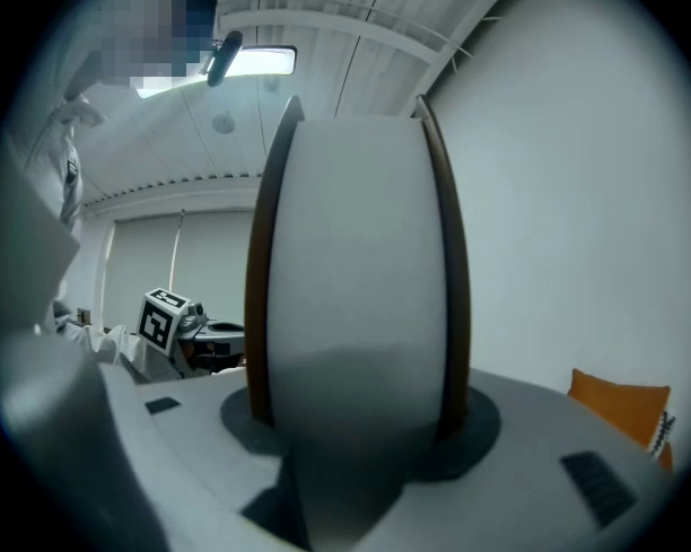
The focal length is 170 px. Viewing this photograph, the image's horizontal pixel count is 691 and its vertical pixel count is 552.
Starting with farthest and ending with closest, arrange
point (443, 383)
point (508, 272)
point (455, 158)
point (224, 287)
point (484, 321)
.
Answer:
point (224, 287) → point (455, 158) → point (484, 321) → point (508, 272) → point (443, 383)

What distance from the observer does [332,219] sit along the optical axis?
53 millimetres

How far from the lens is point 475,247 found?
826 mm

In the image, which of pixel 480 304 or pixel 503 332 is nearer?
pixel 503 332

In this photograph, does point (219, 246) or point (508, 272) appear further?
point (219, 246)

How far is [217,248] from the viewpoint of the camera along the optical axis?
214.7 centimetres

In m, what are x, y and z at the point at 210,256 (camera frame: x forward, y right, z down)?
(2.104, -1.945, -0.267)

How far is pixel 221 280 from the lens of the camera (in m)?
2.090

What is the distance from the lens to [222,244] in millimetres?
2180

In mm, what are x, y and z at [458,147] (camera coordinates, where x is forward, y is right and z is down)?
(858, 770, -884)

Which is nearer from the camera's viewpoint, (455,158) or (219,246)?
(455,158)

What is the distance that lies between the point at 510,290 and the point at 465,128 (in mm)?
1079

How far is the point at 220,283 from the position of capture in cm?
208.0

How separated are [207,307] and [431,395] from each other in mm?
2741

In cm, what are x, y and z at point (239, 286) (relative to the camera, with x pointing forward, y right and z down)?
(213.9, -144.4, 14.3)

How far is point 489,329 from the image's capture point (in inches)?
28.26

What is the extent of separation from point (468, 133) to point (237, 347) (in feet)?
4.976

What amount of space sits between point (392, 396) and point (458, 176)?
1328 millimetres

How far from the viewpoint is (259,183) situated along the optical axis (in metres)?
2.209

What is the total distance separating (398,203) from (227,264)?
8.818 feet

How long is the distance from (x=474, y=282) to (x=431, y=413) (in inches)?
41.63

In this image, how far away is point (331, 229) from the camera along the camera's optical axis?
0.053 metres

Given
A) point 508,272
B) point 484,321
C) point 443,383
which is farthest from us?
point 484,321
